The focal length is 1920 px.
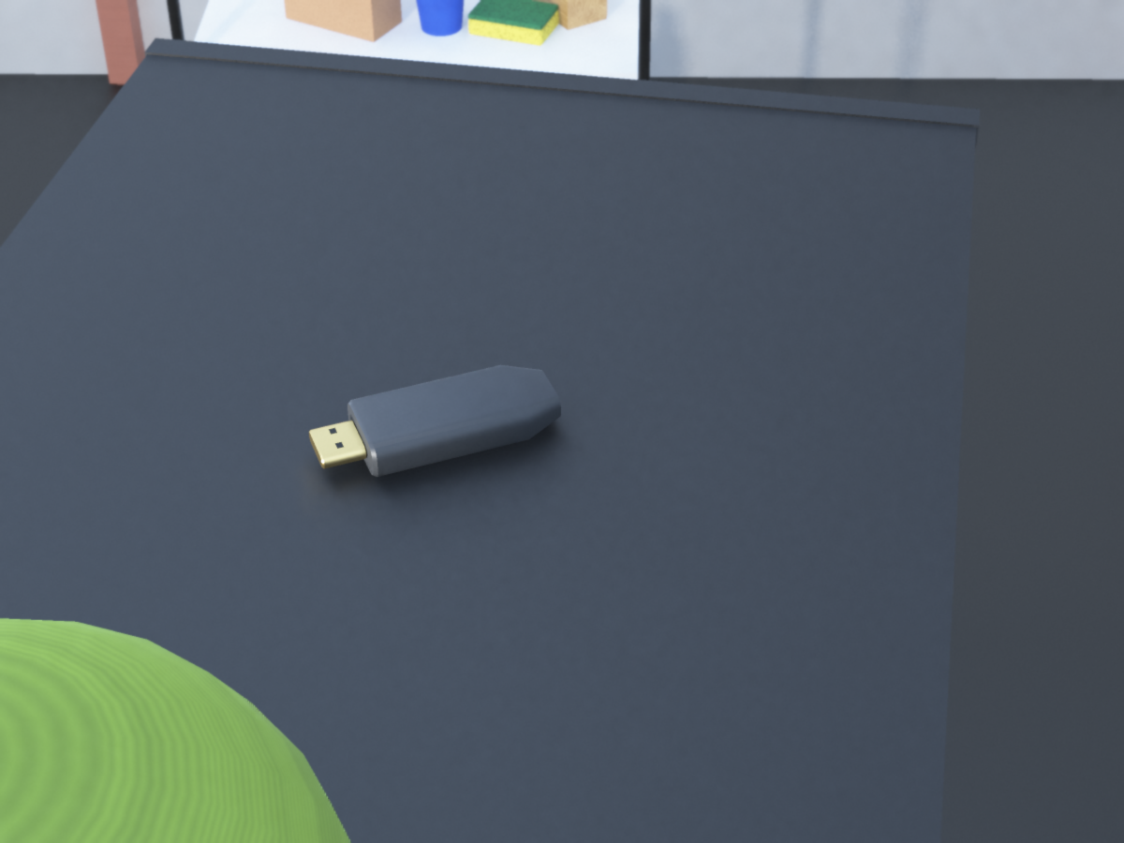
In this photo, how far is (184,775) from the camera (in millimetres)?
164

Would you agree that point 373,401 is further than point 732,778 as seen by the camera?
Yes

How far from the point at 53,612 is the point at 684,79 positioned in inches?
116.58

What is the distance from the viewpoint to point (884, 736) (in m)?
0.248

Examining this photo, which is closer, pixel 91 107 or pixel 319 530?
pixel 319 530

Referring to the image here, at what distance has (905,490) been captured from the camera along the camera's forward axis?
11.27 inches

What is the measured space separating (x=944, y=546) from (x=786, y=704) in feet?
0.131

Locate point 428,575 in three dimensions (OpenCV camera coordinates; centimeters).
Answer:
(-1.9, 2.2, 27.3)

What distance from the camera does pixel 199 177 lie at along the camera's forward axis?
35.8 centimetres

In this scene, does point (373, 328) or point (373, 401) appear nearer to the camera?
point (373, 401)

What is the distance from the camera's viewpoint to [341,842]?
0.177 metres

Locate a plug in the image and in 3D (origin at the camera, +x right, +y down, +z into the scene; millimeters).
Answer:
(439, 420), at (-18, 0, 290)

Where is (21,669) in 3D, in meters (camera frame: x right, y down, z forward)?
(-0.048, 0.022, 0.168)

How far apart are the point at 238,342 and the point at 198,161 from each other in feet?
0.196

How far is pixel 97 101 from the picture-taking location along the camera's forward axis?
10.214 ft

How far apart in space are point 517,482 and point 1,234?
266.2 cm

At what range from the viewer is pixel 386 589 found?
0.271m

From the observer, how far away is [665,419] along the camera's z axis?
11.82 inches
